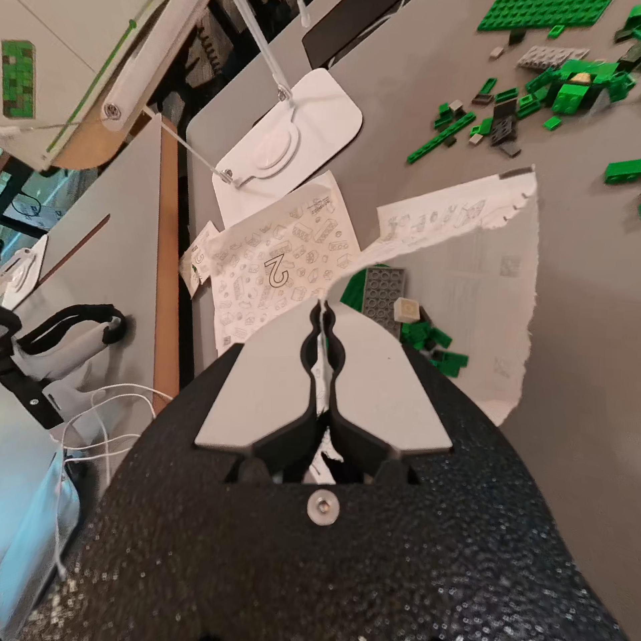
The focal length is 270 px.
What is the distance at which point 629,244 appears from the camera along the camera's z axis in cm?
17.4

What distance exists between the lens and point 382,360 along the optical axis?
0.293 ft

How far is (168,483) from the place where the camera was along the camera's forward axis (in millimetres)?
56

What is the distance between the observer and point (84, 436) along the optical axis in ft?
1.102

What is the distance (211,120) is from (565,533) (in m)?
0.689

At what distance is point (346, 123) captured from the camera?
1.051ft

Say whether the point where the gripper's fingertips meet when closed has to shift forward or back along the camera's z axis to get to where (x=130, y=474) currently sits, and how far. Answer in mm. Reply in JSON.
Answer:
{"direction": "back", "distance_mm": 86}

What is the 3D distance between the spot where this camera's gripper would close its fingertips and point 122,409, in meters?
0.313

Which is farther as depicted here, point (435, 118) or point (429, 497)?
point (435, 118)

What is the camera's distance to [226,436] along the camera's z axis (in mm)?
65

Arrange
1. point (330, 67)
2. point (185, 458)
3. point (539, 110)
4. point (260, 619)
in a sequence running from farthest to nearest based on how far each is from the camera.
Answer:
point (330, 67) → point (539, 110) → point (185, 458) → point (260, 619)

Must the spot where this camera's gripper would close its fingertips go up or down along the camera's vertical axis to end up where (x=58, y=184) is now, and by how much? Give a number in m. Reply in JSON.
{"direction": "up", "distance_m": 1.615}

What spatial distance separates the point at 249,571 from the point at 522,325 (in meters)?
0.138

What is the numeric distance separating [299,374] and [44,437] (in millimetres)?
534

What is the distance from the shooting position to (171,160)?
0.472 m

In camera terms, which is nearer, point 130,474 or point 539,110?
point 130,474

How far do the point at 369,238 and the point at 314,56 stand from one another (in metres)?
0.325

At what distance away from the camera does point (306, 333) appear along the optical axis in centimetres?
10.1

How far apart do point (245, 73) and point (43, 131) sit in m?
0.382

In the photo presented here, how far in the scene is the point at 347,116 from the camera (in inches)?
12.70

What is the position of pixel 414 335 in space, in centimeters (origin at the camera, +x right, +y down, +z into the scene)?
(4.9, 0.8, 14.0)

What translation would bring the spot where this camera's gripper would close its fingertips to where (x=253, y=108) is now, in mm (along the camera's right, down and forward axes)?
(-109, -335, 292)

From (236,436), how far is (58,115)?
13.00 inches

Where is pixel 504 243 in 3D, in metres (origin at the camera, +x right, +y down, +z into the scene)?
(0.076, -0.032, 0.112)

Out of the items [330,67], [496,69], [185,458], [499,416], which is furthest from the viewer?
[330,67]

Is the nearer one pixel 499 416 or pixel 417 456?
pixel 417 456

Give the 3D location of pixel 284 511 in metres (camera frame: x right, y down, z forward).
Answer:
(-0.006, 0.035, 0.049)
